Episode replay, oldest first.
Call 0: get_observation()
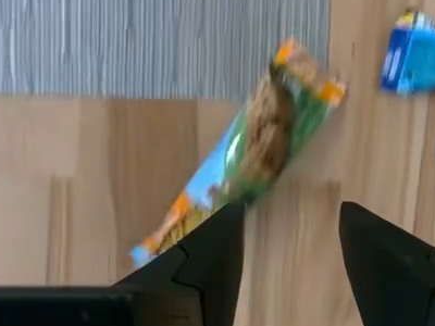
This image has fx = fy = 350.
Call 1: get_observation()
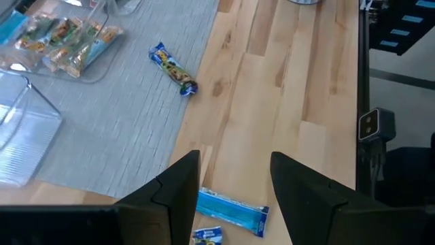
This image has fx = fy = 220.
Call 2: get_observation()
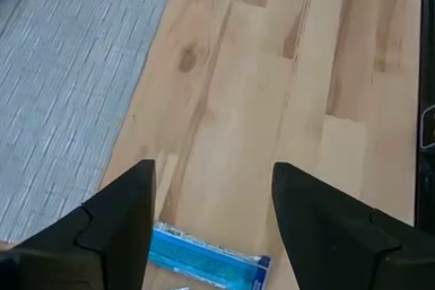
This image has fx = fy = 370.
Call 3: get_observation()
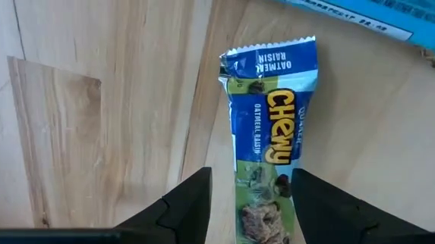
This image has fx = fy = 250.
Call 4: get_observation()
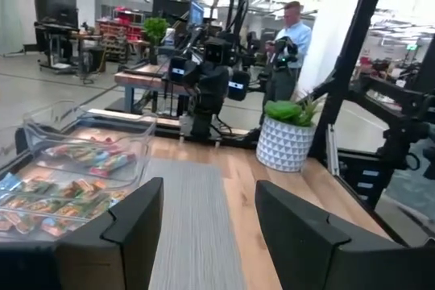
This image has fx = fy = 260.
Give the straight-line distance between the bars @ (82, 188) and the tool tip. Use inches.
16.2 in.

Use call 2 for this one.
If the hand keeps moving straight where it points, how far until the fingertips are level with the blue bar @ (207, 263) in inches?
6.0 in.

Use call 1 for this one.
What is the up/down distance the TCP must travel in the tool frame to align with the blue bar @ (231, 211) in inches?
Down: 6.5 in.

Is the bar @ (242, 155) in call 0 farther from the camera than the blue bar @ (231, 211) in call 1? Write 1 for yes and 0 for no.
0

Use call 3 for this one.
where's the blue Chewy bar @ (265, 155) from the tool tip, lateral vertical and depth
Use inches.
Right: 0.2 in / up: 0.5 in / forward: 0.1 in.

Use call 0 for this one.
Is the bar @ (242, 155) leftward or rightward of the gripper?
Left.

